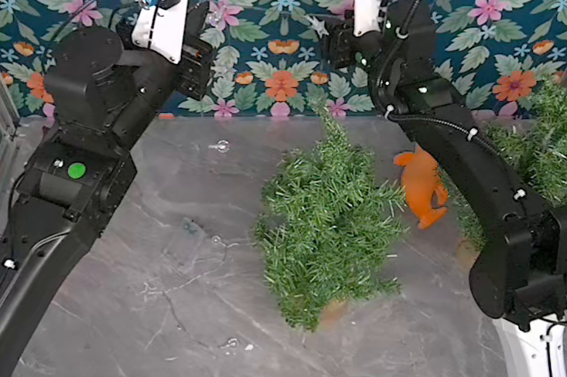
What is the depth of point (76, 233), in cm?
47.7
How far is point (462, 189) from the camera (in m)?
0.67
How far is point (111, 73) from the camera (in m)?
0.47
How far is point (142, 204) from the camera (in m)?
1.10
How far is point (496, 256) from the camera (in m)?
0.60
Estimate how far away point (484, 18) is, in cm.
107.7
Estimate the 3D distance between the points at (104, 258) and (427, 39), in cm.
65.9
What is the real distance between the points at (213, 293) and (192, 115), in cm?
44.2
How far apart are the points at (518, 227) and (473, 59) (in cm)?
65.1
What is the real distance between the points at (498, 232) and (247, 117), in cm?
74.4
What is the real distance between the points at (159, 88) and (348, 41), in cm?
37.6
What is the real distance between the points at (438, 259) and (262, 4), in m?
0.56
